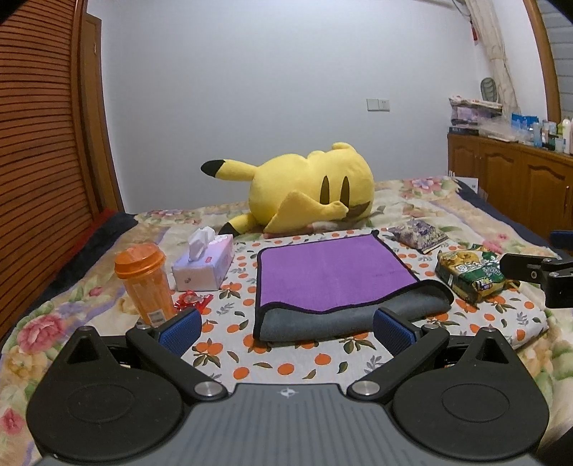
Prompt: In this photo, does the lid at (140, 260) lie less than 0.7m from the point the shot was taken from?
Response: Yep

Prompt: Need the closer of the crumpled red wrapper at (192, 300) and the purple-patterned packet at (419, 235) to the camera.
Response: Looks like the crumpled red wrapper.

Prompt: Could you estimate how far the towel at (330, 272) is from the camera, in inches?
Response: Maybe 20in.

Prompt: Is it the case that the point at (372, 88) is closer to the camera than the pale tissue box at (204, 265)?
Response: Nope

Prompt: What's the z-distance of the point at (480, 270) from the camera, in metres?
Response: 0.38m or so.

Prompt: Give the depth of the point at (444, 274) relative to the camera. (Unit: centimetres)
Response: Estimated at 43cm.

